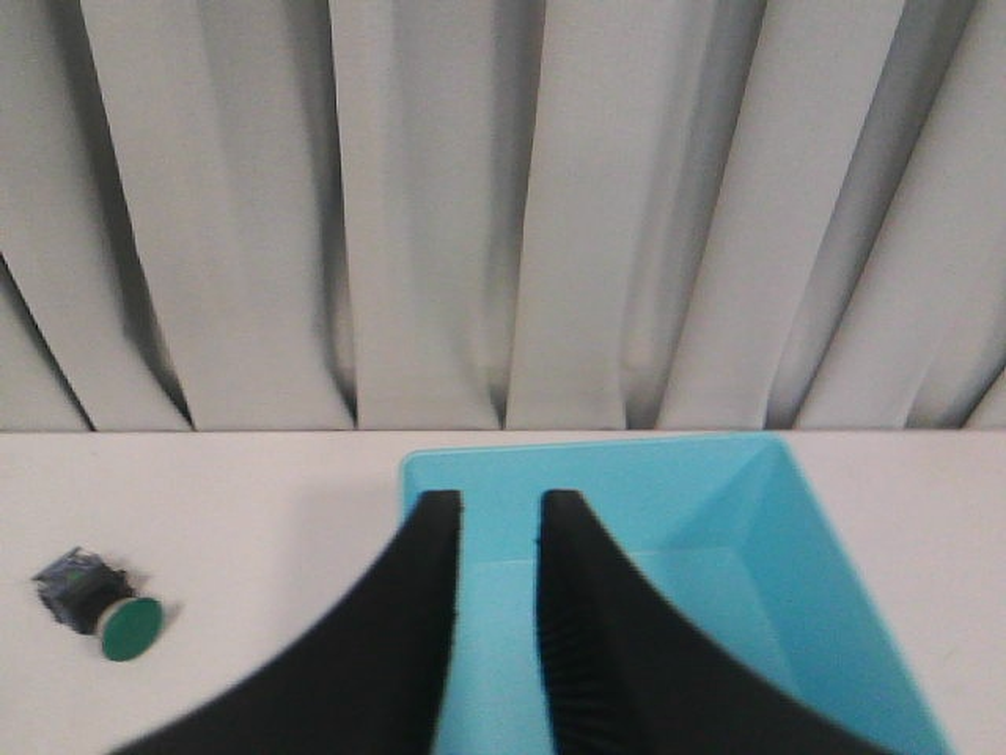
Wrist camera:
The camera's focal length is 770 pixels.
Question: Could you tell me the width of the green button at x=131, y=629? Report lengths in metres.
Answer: It measures about 0.032 meters.

